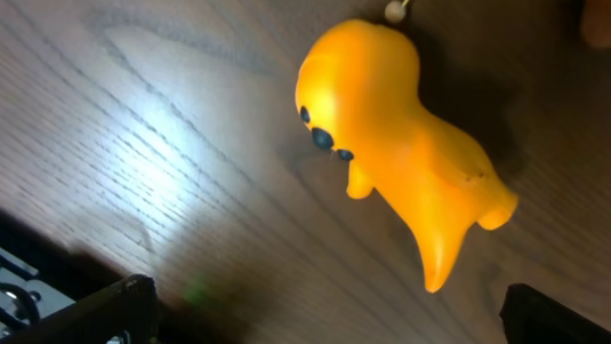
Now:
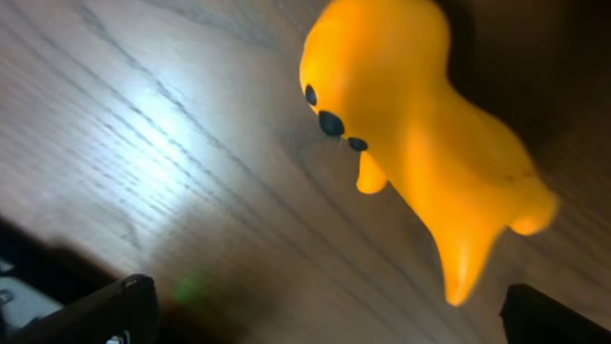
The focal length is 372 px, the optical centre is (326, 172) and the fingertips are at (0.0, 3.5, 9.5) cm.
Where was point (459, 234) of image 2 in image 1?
[435, 231]
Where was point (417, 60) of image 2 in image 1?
[393, 84]
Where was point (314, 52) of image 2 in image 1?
[307, 78]
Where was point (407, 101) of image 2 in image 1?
[386, 118]
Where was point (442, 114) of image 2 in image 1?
[416, 128]
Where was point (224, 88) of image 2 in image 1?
[230, 109]
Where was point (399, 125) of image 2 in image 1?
[381, 138]
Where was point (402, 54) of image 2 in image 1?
[381, 79]
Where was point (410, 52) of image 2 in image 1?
[387, 77]
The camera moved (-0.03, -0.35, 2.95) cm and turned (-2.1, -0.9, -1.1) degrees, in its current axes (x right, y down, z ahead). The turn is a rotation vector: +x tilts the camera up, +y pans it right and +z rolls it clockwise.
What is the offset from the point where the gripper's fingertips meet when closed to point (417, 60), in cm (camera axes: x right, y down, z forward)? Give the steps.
Match in image 1: (393, 84)
Lens distortion: small
Corrected for the turn = (393, 84) rotated by (2.1, 0.9, 1.1) degrees = (402, 71)
Parallax in x = 402 − 417 = -15 px
Pixels from centre = 402 − 326 = 76 px
Depth = (focal length × move right − pixels from centre × move ahead) / parallax = (372 × (-0.03) − 76 × 2.95) / (-15) = (-11.16 − 224.2) / (-15) = -235.36 / (-15) = 15.7 cm
Right of the camera = (x − centre x) × depth / focal length = (417 − 326) × 15.7 / 372 = 3.8 cm
Down from the camera = (y − centre y) × depth / focal length = (60 − 172) × 15.7 / 372 = -4.7 cm
Offset = (right, down, depth) − fingertips = (3.8, -4.7, 15.7) − (0.0, 3.5, 9.5) = (3.8, -8.2, 6.2) cm
Between the fingers? no
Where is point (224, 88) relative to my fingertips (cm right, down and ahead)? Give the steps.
Match in image 1: (230, 109)
Lens distortion: small
Corrected for the turn = (230, 109) rotated by (2.1, 0.9, 1.1) degrees = (237, 93)
Parallax in x = 237 − 224 = 13 px
Pixels from centre = 237 − 326 = -89 px
Depth = (focal length × move right − pixels from centre × move ahead) / parallax = (372 × (-0.03) − (-89) × 2.95) / 13 = (-11.16 − (-262.55)) / 13 = 251.39 / 13 = 19.3 cm
Right of the camera = (x − centre x) × depth / focal length = (224 − 326) × 19.3 / 372 = -5.3 cm
Down from the camera = (y − centre y) × depth / focal length = (88 − 172) × 19.3 / 372 = -4.4 cm
Offset = (right, down, depth) − fingertips = (-5.3, -4.4, 19.3) − (0.0, 3.5, 9.5) = (-5.3, -7.9, 9.8) cm
Between the fingers? no
